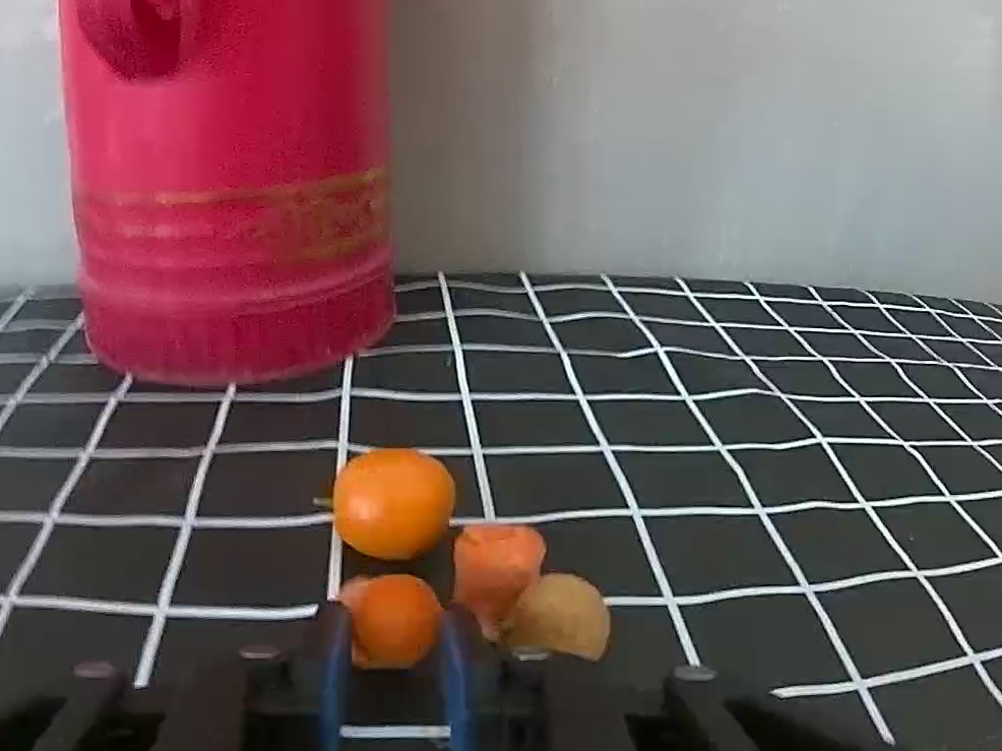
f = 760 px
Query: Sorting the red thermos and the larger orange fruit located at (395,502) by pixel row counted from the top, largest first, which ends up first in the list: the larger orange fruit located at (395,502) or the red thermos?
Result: the larger orange fruit
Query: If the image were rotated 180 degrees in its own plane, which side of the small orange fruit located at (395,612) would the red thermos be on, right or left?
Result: right
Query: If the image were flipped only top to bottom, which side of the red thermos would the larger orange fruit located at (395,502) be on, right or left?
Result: right
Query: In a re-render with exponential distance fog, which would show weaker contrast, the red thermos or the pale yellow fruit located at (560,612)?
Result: the red thermos
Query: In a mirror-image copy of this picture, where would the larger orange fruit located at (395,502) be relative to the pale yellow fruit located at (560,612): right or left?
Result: right
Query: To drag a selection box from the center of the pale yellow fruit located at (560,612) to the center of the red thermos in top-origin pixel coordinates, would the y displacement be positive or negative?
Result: negative
